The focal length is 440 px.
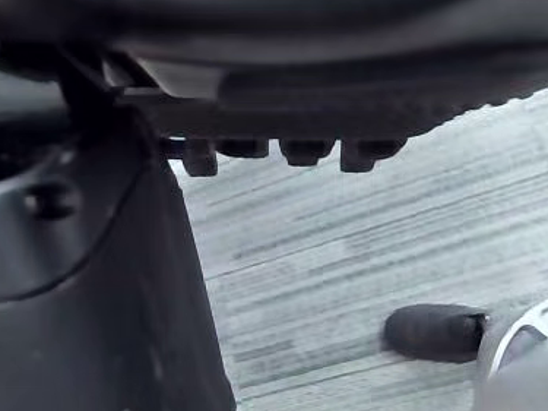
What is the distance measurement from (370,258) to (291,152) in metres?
0.541

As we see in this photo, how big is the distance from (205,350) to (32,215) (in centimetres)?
4.5

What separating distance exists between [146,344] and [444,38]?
53mm

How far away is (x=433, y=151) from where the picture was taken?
2.092 feet

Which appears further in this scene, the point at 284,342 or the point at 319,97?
the point at 284,342

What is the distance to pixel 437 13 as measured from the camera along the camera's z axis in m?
0.049

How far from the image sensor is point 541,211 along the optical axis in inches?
22.62

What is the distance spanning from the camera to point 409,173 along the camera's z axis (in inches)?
25.04

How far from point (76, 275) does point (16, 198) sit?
11 mm

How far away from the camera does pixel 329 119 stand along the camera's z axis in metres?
0.073

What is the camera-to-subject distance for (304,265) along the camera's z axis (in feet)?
2.069

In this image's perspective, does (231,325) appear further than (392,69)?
Yes

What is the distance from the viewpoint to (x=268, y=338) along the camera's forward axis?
607mm

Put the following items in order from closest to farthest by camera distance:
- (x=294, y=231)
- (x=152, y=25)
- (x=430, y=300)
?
(x=152, y=25) < (x=430, y=300) < (x=294, y=231)

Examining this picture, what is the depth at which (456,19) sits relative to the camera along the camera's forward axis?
5.0cm

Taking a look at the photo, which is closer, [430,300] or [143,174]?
[143,174]

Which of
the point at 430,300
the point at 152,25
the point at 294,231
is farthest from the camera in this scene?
the point at 294,231

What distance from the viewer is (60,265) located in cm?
4.8

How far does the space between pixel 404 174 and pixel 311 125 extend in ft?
1.934

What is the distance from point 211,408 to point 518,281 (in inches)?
22.38

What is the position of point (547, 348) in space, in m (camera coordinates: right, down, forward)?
(0.100, 0.053, 0.167)

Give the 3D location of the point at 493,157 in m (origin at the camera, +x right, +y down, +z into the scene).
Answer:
(0.285, -0.061, 0.613)

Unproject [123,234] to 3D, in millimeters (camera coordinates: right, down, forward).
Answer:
(-19, 4, 53)
